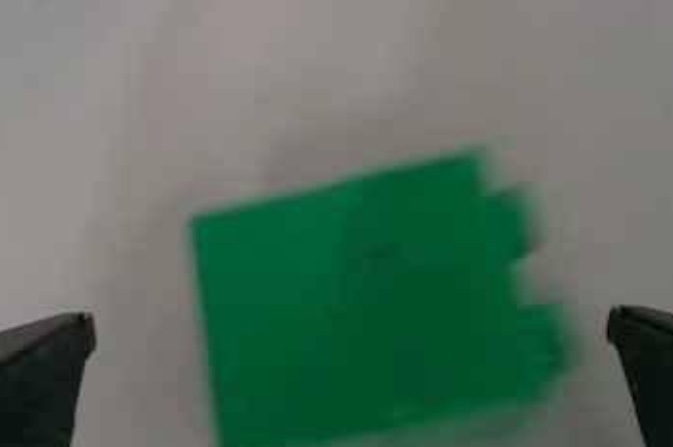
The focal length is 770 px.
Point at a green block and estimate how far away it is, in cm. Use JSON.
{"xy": [371, 301], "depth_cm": 9.5}
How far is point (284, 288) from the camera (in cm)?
9.7
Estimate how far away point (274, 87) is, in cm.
13.7
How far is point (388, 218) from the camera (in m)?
0.098
